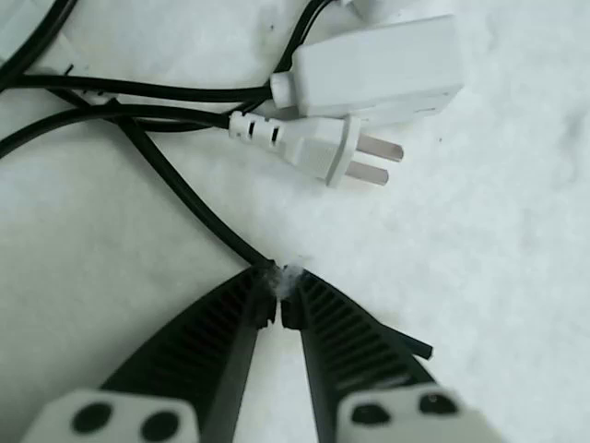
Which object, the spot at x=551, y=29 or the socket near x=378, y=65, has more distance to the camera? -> the spot at x=551, y=29
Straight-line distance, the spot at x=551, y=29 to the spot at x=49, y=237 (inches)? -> around 7.5 inches
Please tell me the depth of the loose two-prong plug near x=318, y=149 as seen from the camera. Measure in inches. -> around 5.1 inches
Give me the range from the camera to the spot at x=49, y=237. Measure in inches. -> around 5.3 inches
